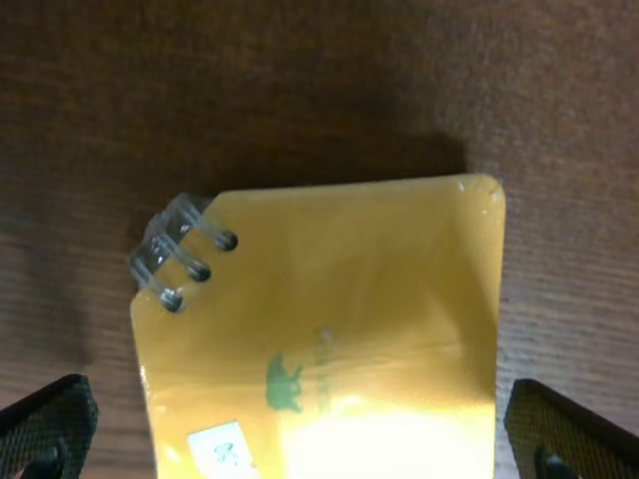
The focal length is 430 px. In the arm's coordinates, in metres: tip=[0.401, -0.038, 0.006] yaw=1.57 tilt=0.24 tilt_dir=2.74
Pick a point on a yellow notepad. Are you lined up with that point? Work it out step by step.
Yellow notepad: pixel (316, 361)
Spot straight below the gripper: (301, 396)
Gap right in the image ≈ 0.003 m
Gap up in the image ≈ 0.009 m
Image right, in the arm's axes = (cos(yaw), sin(yaw)) = (cos(1.57), sin(1.57)) = (0.001, 1.000)
Image up, in the arm's axes = (-sin(yaw), cos(yaw)) = (-1.000, 0.001)
Move = gap right * image right + gap up * image up = 0.003 * (0.001, 1.000) + 0.009 * (-1.000, 0.001) = (-0.009, 0.003) m
New position = tip + move = (0.401, -0.038) + (-0.009, 0.003) = (0.392, -0.035) m
Length of the move = sqrt((-0.009)^2 + 0.003^2) = 0.009 m
Lined up (within 0.02 m)? 0.009 < 0.02, so yes
